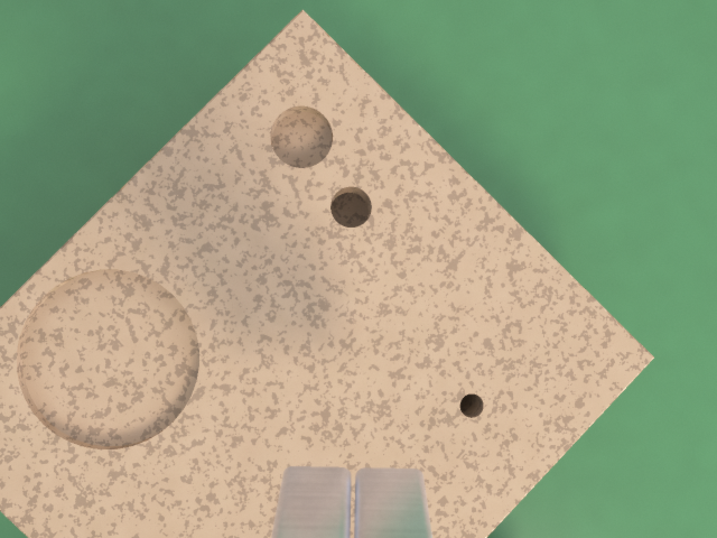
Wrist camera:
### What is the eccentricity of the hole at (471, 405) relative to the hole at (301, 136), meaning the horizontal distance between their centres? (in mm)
75

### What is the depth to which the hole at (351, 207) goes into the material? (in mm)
10

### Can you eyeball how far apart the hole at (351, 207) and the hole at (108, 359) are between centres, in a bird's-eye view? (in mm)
66

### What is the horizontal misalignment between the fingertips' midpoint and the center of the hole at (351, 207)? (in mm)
57

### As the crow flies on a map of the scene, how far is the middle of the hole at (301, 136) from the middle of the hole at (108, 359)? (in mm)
68

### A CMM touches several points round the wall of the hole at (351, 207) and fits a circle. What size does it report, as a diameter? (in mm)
10

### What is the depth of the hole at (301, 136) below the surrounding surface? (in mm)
5

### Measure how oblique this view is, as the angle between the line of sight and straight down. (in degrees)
4

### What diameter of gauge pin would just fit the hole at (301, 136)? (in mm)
15

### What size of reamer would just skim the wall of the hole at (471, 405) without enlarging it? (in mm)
6

